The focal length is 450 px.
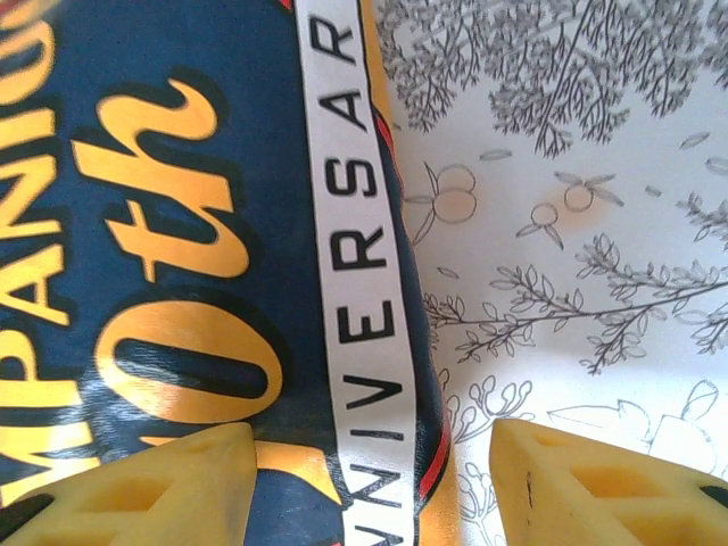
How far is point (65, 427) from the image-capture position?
3.39 inches

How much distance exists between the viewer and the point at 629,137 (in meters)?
0.11

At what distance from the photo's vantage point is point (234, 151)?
0.08 m

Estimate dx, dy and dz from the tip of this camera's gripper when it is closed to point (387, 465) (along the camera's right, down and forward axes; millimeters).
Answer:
(3, 6, 3)

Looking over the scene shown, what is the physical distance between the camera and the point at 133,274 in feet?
0.27

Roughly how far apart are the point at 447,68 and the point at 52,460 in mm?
125

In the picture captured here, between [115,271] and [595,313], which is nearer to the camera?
[115,271]

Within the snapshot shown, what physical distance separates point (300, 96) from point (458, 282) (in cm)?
6.1

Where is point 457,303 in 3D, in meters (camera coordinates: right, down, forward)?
(0.024, 0.008, 0.118)

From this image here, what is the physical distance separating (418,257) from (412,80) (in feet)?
0.15

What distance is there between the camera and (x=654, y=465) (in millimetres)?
69

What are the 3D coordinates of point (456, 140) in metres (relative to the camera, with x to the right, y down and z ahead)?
(0.023, -0.034, 0.115)

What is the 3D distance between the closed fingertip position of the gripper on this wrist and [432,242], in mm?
53

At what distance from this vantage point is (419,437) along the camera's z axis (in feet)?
0.32

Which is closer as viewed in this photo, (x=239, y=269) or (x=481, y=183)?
(x=239, y=269)

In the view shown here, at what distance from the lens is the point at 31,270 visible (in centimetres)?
8.4

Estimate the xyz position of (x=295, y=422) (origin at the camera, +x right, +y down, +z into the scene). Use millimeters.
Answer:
(-15, 31, 91)

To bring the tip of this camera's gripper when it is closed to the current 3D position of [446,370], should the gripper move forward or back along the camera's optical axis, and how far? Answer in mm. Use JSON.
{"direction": "forward", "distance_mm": 27}

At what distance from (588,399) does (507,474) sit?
4.3 centimetres

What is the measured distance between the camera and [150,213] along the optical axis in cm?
8.2

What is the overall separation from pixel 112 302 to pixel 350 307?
0.04 metres

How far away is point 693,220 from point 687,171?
1.2 cm

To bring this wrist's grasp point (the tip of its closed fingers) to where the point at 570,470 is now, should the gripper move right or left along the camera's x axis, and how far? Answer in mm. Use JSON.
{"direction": "right", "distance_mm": 31}

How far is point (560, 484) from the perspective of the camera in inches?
2.55
